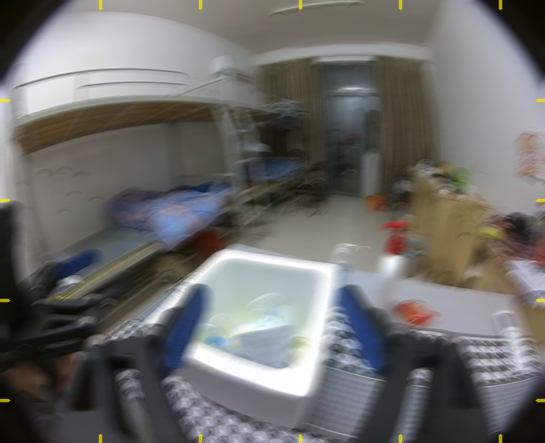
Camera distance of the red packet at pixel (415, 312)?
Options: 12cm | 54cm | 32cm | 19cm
32cm
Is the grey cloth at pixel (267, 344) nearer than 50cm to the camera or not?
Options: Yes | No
Yes
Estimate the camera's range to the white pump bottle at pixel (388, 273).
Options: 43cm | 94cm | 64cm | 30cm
30cm
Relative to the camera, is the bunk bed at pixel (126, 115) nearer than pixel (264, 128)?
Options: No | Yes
Yes
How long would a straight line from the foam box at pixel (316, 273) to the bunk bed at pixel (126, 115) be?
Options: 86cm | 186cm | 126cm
186cm
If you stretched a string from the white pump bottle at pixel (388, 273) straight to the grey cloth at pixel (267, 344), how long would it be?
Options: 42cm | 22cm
22cm
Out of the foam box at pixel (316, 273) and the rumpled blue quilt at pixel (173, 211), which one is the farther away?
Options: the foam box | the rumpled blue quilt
the rumpled blue quilt
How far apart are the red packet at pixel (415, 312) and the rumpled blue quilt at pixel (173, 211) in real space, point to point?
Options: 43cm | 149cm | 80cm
149cm
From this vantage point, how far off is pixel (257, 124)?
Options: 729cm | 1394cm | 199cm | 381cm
381cm
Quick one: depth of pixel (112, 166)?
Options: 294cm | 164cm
164cm
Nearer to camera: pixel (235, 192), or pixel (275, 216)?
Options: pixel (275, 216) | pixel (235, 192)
pixel (235, 192)
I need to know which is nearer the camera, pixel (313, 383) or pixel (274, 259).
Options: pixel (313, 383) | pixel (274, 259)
pixel (313, 383)
